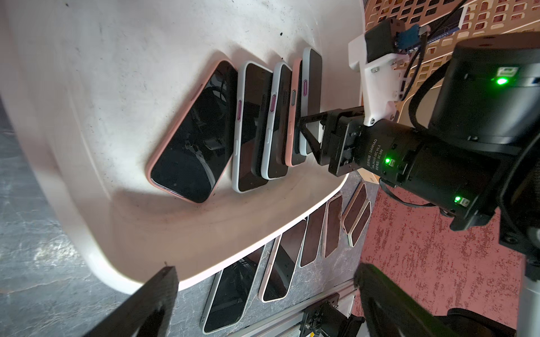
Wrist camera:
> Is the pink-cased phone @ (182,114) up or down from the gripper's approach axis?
up
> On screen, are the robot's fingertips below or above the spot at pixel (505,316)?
Above.
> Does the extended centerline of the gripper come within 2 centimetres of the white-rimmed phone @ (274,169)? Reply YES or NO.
NO.
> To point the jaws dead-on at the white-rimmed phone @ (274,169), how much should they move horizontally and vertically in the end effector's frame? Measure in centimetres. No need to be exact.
1 to the right and 4 down
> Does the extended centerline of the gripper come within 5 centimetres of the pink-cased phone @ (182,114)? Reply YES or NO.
NO.
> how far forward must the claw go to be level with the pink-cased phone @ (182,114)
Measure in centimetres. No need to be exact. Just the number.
13
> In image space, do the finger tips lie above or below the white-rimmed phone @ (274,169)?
Below.
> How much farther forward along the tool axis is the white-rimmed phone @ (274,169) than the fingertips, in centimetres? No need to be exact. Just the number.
18
